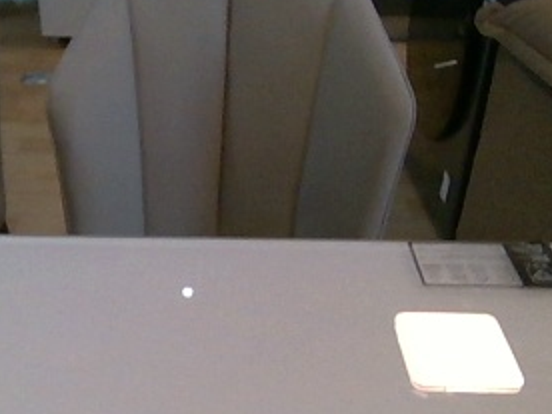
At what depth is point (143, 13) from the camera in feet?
3.39

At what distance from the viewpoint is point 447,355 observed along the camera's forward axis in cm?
68.9

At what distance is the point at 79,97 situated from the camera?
99.4cm

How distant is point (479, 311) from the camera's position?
0.75 m

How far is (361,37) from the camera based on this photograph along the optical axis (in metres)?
1.05

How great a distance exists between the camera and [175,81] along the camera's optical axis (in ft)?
3.47

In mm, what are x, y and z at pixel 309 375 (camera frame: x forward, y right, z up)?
(653, 26, -137)

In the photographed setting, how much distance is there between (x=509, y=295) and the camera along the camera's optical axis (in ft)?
2.55

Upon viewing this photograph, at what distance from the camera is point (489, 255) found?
32.90 inches

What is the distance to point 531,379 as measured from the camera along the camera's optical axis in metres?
0.67
